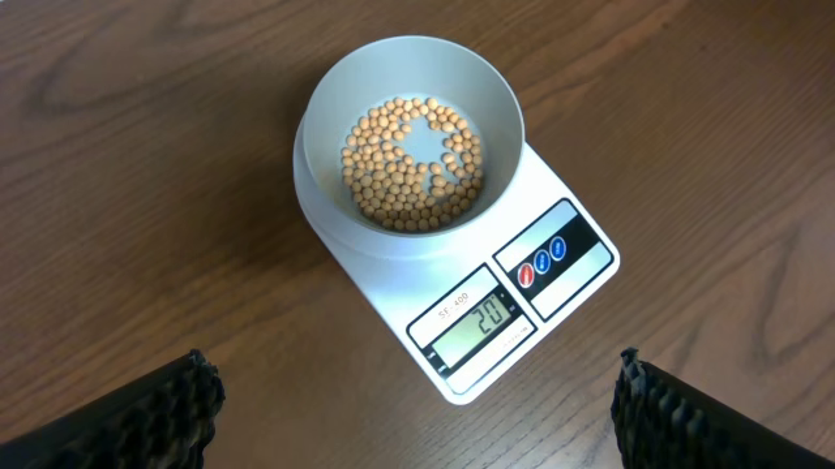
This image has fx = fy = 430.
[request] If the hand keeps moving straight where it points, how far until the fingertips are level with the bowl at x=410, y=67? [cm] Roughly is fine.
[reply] 21 cm
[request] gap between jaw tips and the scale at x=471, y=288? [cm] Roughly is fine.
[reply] 18 cm
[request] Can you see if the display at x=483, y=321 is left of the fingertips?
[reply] No
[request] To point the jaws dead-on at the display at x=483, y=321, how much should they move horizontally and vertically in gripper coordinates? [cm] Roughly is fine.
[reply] 4 cm to the right, 10 cm down
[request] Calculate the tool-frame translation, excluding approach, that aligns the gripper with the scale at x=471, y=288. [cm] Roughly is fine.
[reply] 3 cm to the right, 8 cm down
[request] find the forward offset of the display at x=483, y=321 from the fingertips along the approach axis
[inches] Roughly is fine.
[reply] 6 in
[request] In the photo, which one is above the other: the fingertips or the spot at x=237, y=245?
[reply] The spot at x=237, y=245
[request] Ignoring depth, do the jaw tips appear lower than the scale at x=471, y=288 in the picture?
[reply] Yes
